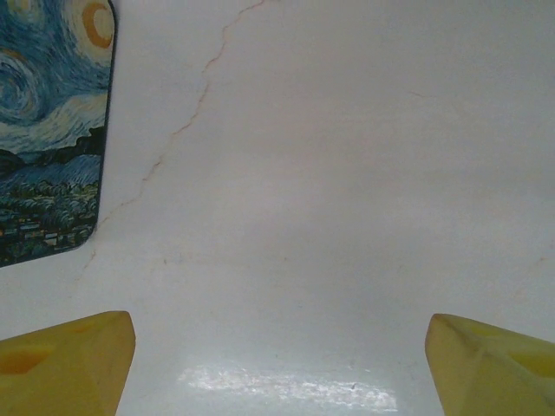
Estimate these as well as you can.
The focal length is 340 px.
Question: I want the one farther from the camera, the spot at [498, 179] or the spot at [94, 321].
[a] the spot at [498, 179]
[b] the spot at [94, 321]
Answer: [a] the spot at [498, 179]

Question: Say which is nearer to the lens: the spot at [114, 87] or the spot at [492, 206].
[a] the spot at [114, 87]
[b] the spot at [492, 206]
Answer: [b] the spot at [492, 206]

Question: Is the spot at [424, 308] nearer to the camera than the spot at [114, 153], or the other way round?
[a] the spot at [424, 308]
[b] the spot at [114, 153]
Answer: [a] the spot at [424, 308]

